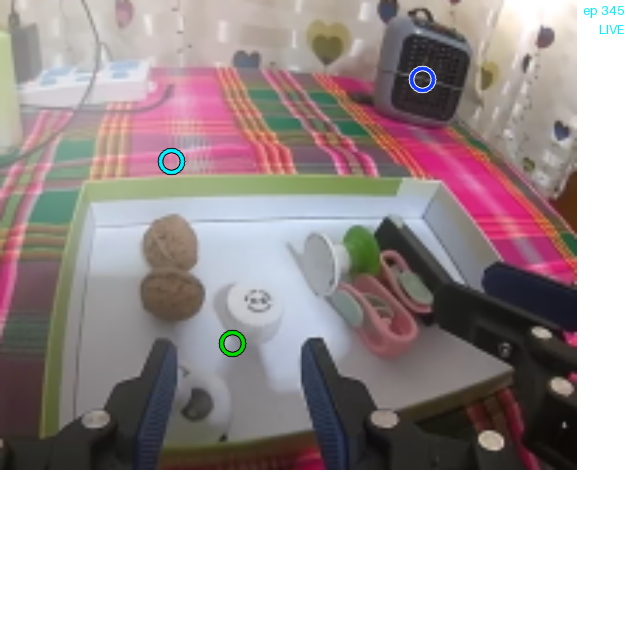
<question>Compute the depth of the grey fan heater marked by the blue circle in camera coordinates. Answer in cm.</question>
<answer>Approx. 38.5 centimeters.</answer>
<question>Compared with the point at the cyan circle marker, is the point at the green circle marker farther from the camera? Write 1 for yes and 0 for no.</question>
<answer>0</answer>
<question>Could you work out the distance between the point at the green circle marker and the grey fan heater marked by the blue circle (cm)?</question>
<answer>Approx. 36.9 centimeters.</answer>
